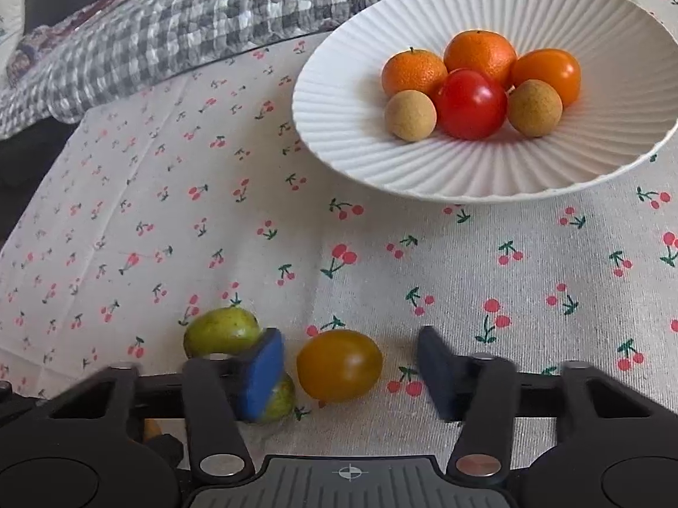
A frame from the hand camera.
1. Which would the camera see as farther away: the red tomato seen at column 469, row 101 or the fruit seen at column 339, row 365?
the red tomato
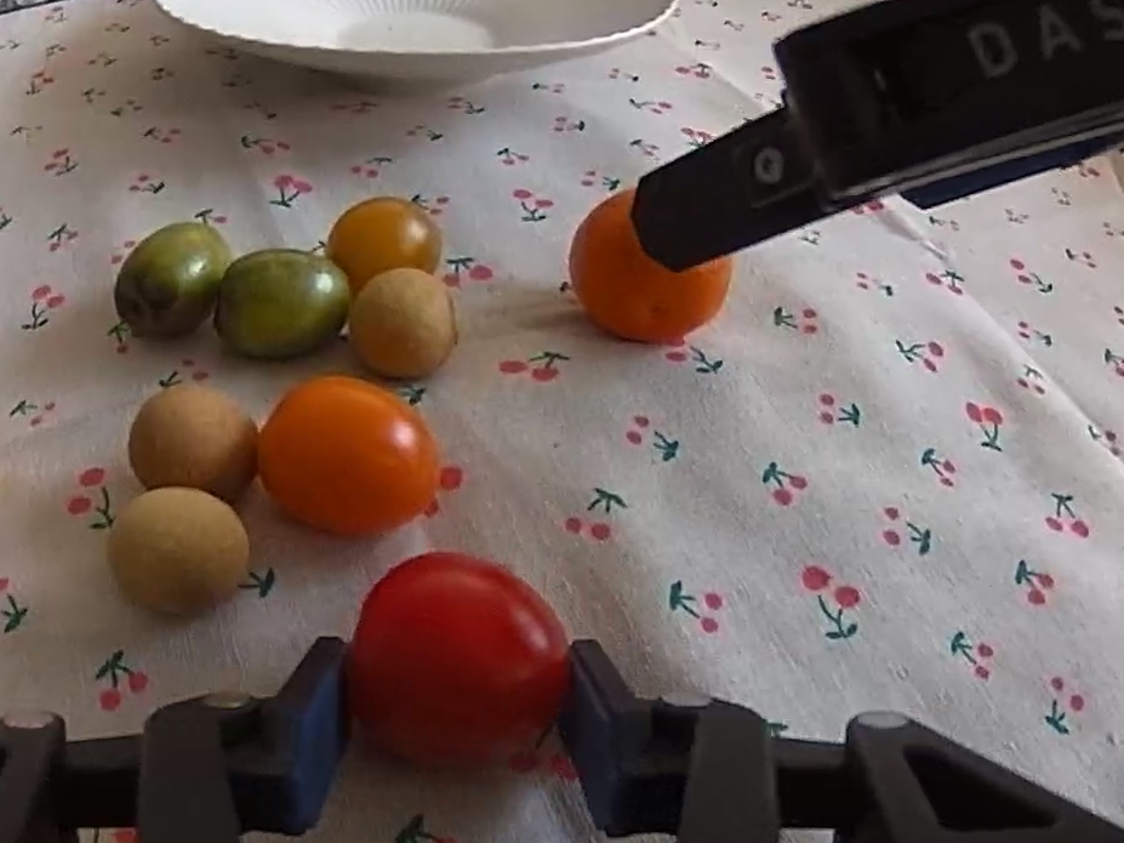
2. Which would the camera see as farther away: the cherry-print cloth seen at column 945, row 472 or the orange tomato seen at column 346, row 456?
the cherry-print cloth
